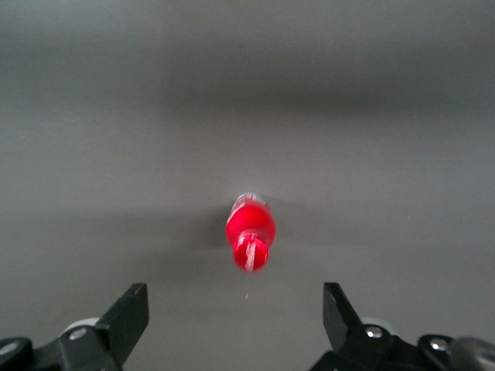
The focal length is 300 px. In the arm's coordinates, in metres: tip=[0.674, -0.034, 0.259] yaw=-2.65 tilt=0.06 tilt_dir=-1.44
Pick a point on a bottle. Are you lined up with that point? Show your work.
Bottle: pixel (249, 229)
Where the gripper would land: (237, 240)
Error right in the picture: about 0.010 m
Error up in the picture: about 0.006 m
Picture right, in the arm's axes = (cos(yaw), sin(yaw)) = (cos(-2.65), sin(-2.65)) = (-0.882, -0.472)
Picture up, in the arm's axes = (-sin(yaw), cos(yaw)) = (0.472, -0.882)
Move = error right * picture right + error up * picture up = 0.010 * (-0.882, -0.472) + 0.006 * (0.472, -0.882) = (-0.006, -0.010) m
Target = tip + move = (0.674, -0.034) + (-0.006, -0.010) = (0.668, -0.044) m
Distance to move = sqrt((-0.006)^2 + (-0.010)^2) = 0.012 m
Lined up (within 0.02 m)? 0.012 < 0.02, so yes
